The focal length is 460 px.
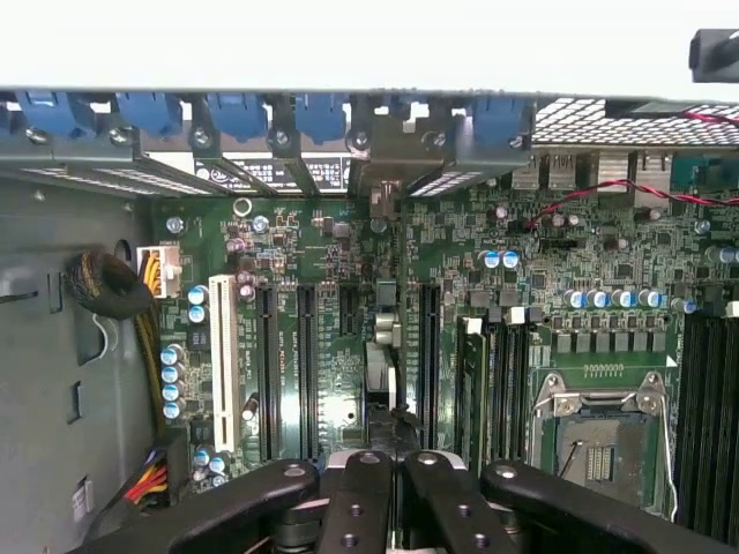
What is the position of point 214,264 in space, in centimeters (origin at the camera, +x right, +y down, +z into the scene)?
(-7.6, -0.9, 22.5)

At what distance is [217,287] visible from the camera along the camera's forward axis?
21.5 cm

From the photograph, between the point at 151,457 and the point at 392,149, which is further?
the point at 151,457

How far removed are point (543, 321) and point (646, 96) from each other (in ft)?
0.561

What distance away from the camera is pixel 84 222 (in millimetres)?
175

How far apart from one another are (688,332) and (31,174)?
299 mm

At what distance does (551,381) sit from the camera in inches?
9.44

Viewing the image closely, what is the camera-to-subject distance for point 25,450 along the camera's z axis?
144mm

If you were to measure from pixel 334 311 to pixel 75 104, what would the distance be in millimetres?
148

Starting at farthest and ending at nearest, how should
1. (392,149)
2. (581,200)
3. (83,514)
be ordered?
1. (581,200)
2. (83,514)
3. (392,149)

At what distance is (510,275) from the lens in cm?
23.4

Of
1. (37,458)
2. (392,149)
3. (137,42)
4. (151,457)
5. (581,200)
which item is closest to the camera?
(137,42)

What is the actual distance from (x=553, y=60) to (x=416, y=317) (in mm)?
164

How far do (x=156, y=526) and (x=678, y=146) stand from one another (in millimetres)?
230

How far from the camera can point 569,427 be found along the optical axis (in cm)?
24.2

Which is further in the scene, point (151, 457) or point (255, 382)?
point (255, 382)

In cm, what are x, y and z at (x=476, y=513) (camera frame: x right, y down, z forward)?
(2.0, 4.3, 8.5)

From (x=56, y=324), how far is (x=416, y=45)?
155mm

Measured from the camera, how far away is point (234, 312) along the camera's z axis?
0.224 meters

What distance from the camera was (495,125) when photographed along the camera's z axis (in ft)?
0.354

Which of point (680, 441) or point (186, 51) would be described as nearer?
point (186, 51)

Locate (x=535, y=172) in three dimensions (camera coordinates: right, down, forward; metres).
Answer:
(0.079, -0.052, 0.214)

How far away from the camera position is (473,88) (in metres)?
0.077
